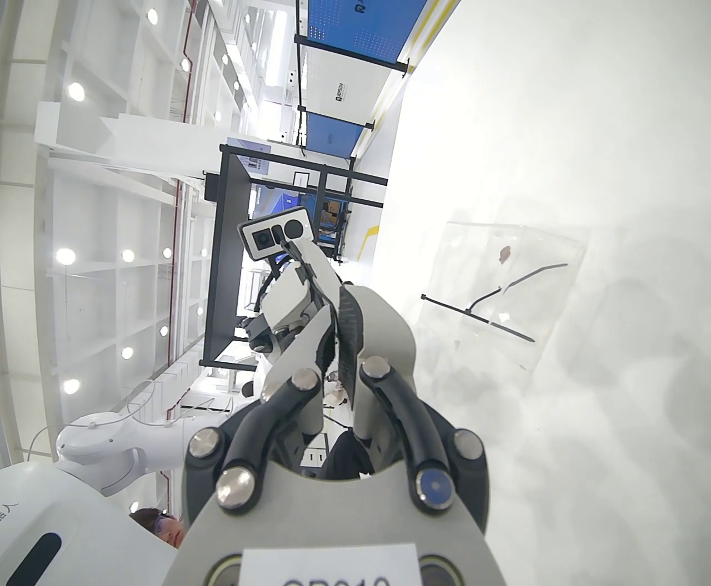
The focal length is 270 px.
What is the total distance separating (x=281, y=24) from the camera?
2918 millimetres

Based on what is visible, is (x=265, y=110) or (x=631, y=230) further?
(x=265, y=110)

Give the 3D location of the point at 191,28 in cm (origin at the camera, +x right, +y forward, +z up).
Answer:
(-177.1, 284.0, 275.6)

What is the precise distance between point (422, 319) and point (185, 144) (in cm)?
269.1

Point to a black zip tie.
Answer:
(476, 317)

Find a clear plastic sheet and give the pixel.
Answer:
(527,251)

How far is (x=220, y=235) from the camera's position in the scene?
2.637 feet

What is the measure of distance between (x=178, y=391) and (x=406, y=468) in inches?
166.35

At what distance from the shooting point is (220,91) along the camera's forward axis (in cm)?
321.6

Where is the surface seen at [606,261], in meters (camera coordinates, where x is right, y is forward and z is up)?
(0.142, 0.147, 0.010)

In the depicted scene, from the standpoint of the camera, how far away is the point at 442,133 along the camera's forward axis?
369 millimetres

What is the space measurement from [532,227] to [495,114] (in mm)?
139

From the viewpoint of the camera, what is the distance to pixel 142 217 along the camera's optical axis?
3150mm

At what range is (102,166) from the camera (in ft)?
8.148

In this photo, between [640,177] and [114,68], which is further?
[114,68]

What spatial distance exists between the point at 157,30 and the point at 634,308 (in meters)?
4.087

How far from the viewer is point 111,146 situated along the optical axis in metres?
2.198

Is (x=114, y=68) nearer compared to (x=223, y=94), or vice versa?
(x=114, y=68)

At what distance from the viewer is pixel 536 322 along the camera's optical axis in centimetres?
18.7
